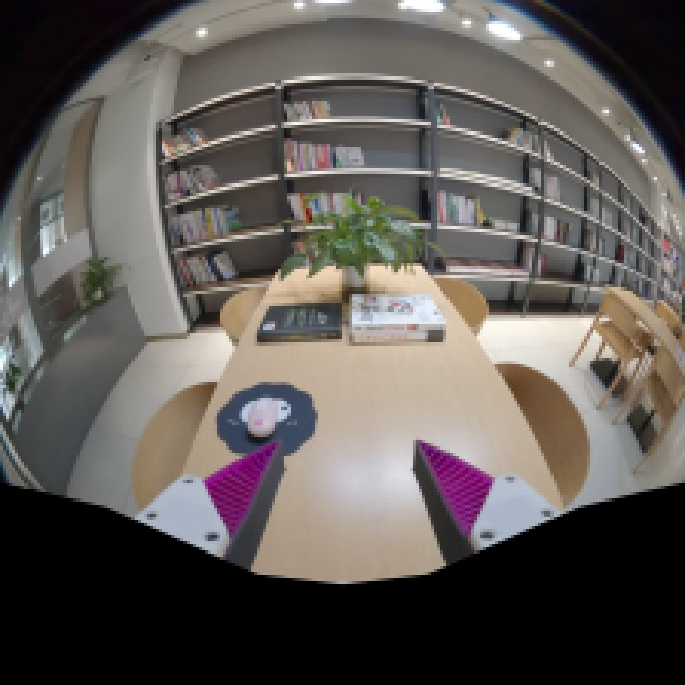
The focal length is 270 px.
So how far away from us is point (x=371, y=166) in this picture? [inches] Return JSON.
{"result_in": 72.1}
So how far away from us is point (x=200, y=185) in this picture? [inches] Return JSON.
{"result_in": 66.6}
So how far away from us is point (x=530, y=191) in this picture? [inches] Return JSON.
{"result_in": 63.2}
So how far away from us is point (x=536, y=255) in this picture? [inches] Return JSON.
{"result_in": 74.0}
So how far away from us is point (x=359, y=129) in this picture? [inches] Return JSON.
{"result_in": 64.9}
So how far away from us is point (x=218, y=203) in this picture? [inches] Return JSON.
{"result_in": 78.1}
